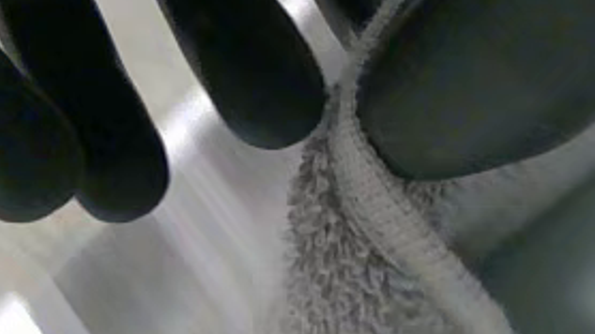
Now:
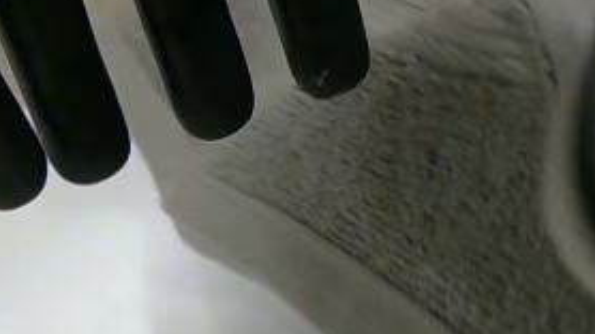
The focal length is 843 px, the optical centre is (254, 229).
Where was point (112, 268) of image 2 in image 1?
out of view
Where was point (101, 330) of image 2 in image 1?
out of view
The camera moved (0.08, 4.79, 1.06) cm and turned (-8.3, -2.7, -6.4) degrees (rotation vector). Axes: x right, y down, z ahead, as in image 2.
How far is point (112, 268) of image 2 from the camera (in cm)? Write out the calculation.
In image 1: out of view, so can't triangulate
Depth ≈ 29.4 cm
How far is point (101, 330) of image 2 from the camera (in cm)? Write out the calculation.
In image 1: out of view, so can't triangulate
Depth ≈ 26.5 cm
